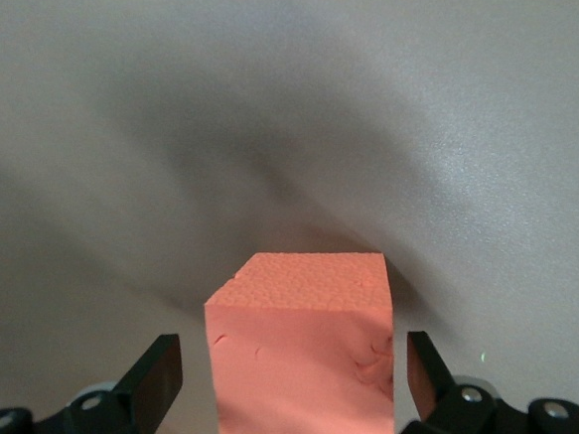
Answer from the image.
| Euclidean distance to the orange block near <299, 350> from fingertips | 0.055 meters |
